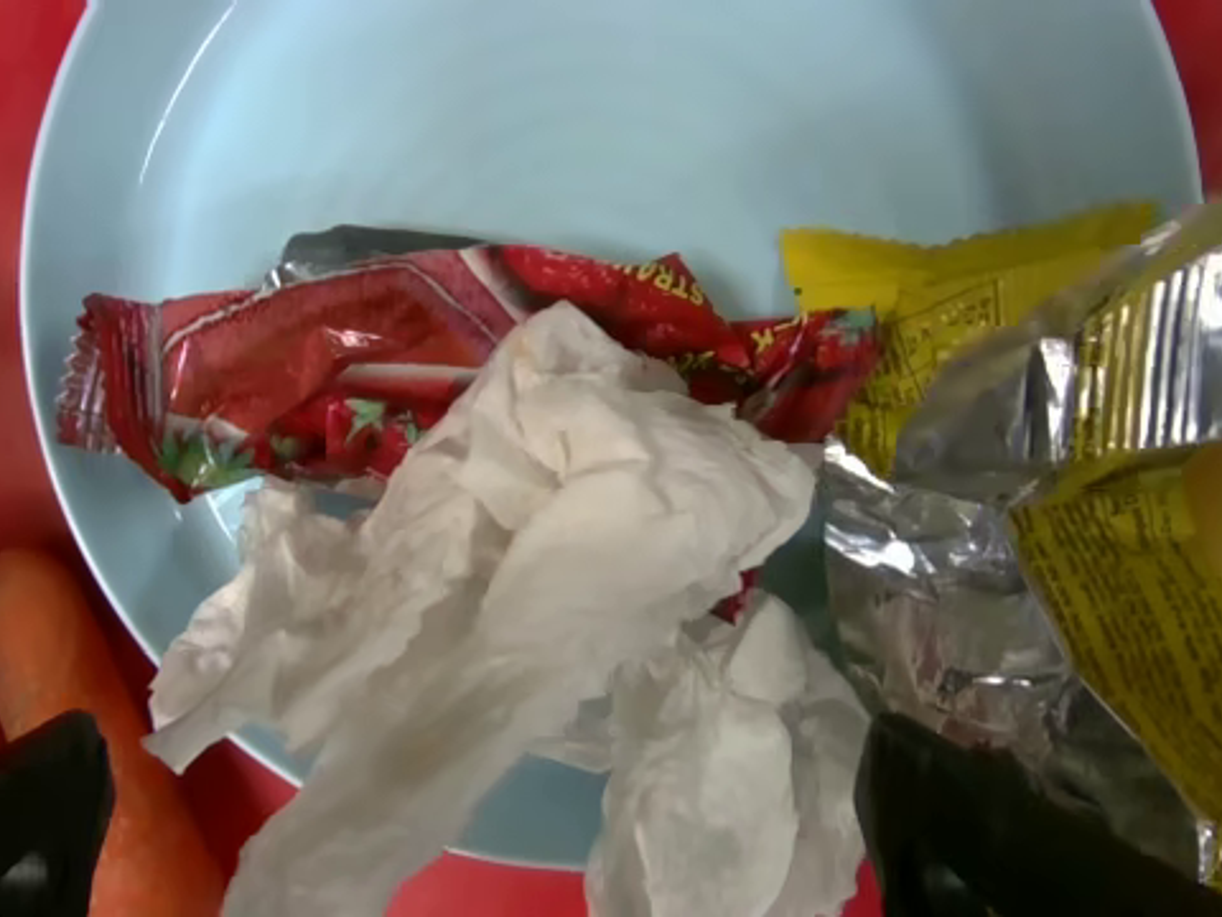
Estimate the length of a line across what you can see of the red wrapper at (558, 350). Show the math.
Actual span: about 12.2 cm
Endpoints: (64, 396), (870, 322)
Span in pixels = sqrt((870 - 64)^2 + (396 - 322)^2) = 809 px
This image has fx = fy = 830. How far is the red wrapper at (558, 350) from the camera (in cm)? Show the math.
Distance from the camera = focal length * actual span / span in pixels = 830 * 12.2 / 809 = 12.5 cm
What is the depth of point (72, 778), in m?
0.087
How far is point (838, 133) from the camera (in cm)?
14.1
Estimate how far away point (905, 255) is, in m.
0.132
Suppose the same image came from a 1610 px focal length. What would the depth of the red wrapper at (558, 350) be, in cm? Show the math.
Distance from the camera = focal length * actual span / span in pixels = 1610 * 12.2 / 809 = 24.3 cm
